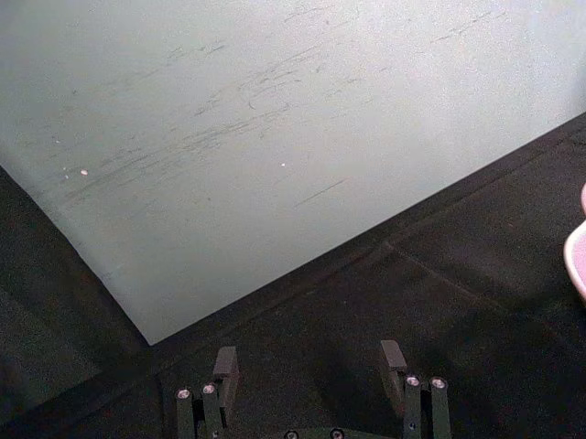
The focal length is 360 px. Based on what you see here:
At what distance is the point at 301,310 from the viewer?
38.0cm

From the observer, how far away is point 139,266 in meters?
0.694

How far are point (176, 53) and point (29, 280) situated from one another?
0.434 metres

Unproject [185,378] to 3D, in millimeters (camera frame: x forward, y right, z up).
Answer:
(361, -110, -165)

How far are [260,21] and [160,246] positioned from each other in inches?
17.82

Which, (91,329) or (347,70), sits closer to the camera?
(91,329)

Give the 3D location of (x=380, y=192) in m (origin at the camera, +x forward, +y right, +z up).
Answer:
(0.827, 0.197, 0.049)

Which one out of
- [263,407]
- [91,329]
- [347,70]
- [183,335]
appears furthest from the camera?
[347,70]

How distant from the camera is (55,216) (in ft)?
2.033

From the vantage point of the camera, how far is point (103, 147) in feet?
2.006

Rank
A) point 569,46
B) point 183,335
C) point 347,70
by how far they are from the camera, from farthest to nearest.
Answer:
point 569,46, point 347,70, point 183,335

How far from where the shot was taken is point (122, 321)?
67.0 cm

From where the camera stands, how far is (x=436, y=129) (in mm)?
827

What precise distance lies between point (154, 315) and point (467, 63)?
86.8cm

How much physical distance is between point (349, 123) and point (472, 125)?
1.098 ft

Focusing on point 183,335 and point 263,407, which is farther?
point 183,335

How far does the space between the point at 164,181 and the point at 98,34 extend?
253mm

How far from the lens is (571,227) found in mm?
349

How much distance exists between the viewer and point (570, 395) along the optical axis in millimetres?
231

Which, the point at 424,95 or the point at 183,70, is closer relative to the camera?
the point at 183,70

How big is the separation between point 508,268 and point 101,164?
618 mm

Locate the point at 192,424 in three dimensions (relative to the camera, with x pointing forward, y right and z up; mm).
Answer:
(134, -38, -79)

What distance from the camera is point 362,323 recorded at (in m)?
0.338
